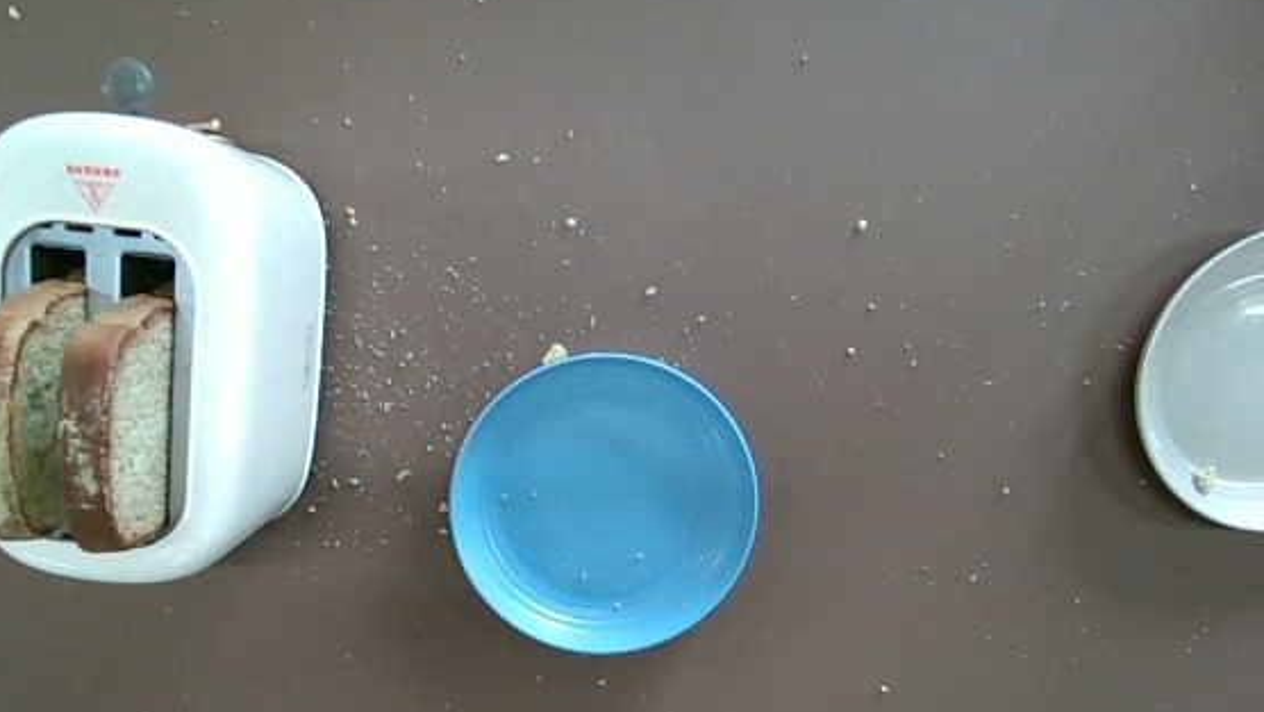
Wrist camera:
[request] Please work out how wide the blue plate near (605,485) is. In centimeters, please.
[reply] 20 cm
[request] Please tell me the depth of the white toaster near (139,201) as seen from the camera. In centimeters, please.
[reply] 39 cm
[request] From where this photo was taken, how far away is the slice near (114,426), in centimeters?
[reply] 35 cm
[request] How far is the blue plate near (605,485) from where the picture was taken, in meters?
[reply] 0.58 m
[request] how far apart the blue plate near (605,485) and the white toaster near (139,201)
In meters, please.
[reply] 0.32 m
